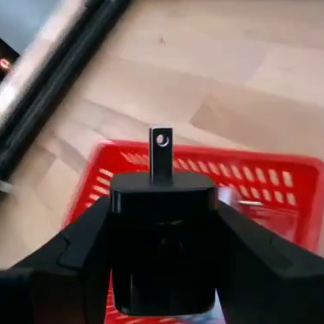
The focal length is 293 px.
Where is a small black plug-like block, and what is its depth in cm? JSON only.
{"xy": [162, 228], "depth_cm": 8.4}
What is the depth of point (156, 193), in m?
0.083
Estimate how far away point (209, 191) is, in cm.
8.4
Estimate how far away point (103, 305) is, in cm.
8.1
